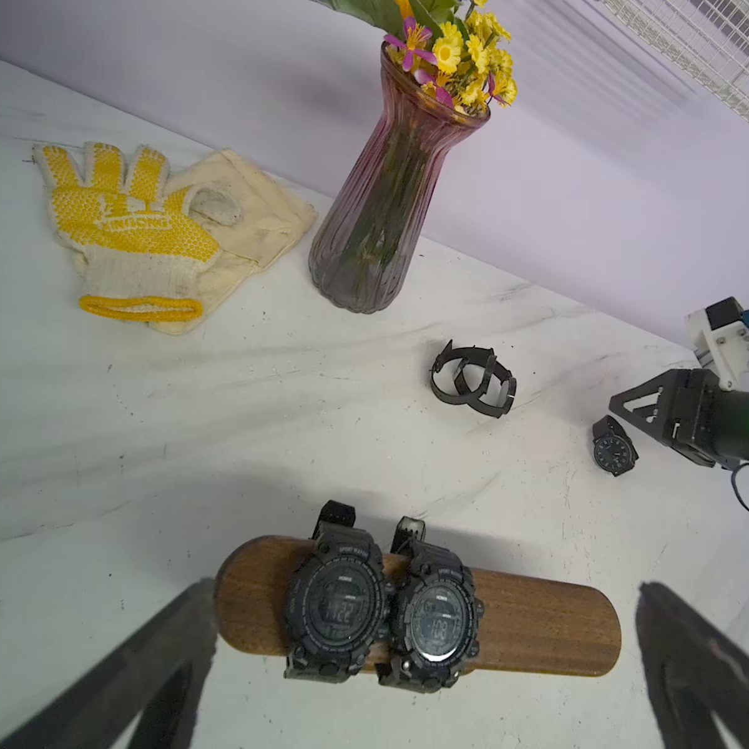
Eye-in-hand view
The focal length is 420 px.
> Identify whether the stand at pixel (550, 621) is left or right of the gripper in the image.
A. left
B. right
B
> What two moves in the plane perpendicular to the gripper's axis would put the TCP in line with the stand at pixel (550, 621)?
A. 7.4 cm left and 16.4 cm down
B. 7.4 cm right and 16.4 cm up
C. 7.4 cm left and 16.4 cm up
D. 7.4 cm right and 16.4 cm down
D
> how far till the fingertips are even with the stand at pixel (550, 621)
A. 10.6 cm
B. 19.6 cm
A
